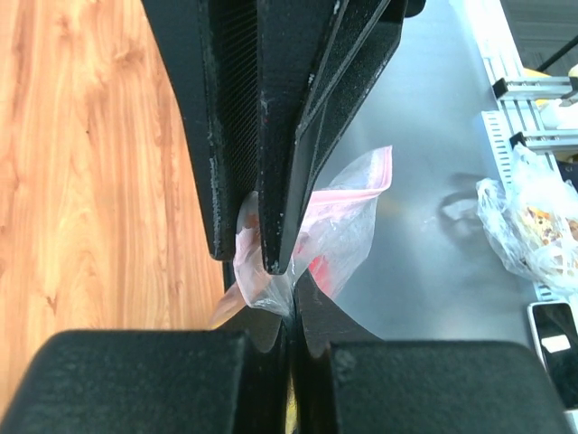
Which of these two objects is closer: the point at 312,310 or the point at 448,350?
the point at 448,350

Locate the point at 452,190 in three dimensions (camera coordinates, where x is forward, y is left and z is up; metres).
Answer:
(0.572, -0.255, 0.048)

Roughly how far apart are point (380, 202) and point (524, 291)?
269 mm

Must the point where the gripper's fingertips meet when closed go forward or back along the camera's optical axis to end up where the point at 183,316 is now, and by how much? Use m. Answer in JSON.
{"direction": "forward", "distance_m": 0.294}

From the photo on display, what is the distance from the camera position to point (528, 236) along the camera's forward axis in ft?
1.746

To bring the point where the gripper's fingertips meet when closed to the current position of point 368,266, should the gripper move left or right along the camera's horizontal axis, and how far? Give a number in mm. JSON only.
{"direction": "right", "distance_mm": 106}

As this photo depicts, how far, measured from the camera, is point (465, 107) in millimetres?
626

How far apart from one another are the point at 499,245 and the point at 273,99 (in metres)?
0.572

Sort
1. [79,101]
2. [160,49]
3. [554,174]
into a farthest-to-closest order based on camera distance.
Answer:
1. [554,174]
2. [79,101]
3. [160,49]

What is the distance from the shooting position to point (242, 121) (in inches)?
3.12

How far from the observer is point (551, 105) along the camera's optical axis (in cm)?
65.1

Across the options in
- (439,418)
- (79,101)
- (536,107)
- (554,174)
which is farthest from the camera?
(536,107)

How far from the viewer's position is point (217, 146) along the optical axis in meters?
0.073

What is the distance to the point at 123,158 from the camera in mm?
480

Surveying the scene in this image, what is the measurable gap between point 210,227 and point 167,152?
17.81 inches

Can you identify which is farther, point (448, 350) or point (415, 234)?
point (415, 234)

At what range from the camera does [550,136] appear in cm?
61.4

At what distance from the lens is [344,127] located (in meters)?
0.098

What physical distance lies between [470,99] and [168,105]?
0.521 metres

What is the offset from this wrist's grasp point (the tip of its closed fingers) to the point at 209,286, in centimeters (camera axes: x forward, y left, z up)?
(31.0, 11.0, -6.6)

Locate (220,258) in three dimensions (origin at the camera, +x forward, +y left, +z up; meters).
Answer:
(0.088, 0.018, -0.010)

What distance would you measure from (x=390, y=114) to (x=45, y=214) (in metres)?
0.525

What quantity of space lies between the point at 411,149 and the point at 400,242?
160mm

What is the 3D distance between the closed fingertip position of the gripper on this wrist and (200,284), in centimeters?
33.7

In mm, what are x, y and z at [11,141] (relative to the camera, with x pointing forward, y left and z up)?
(456, 372, 102)

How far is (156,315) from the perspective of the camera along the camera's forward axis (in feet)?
1.433

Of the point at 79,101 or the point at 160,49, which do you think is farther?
the point at 79,101
